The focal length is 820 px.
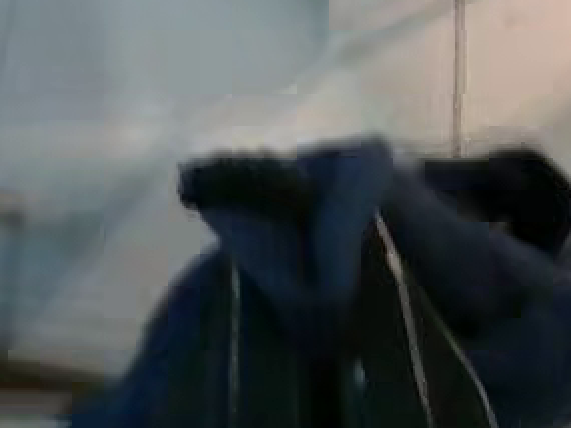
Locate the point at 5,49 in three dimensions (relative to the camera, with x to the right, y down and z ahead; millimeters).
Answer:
(-374, -220, 1055)

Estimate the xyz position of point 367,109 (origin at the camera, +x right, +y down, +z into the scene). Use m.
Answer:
(0.088, -0.115, 0.883)

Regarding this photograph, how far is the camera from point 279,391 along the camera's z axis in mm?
74

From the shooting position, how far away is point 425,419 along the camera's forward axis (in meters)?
0.072

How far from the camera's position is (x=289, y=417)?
0.236 feet

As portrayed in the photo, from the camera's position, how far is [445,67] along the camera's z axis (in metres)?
0.874

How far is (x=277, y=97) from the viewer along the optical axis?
91.3cm

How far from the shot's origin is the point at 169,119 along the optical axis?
3.099 ft

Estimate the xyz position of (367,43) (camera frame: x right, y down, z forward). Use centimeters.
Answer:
(9.1, -19.1, 90.2)

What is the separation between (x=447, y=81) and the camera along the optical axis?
87.0 centimetres

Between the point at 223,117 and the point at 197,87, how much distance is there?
0.177ft

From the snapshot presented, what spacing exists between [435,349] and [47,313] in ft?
2.916

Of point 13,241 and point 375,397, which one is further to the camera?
point 13,241

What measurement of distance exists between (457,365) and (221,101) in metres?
0.872

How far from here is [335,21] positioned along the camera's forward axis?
0.919 m

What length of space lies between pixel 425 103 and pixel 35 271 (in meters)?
0.477

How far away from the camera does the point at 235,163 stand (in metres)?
0.085

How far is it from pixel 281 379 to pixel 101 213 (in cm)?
88.5

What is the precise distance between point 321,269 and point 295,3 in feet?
2.942
